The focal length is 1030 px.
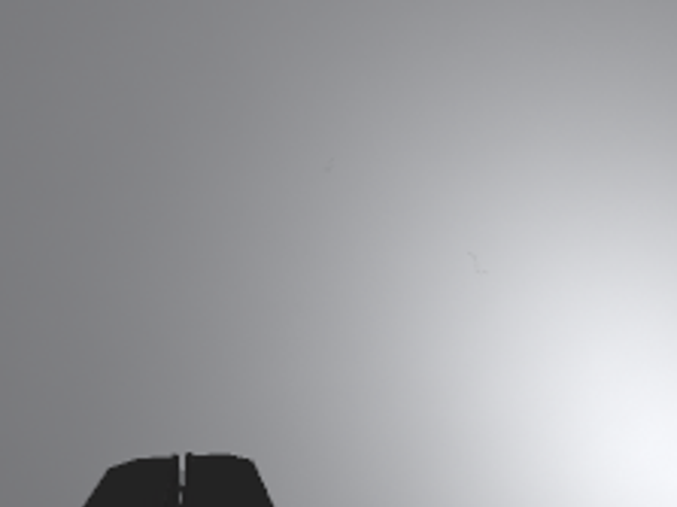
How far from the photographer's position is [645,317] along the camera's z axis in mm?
187

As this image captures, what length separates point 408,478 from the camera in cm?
19.8

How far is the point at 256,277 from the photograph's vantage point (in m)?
0.175

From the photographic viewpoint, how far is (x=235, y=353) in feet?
0.597

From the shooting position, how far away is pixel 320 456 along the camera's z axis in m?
0.194
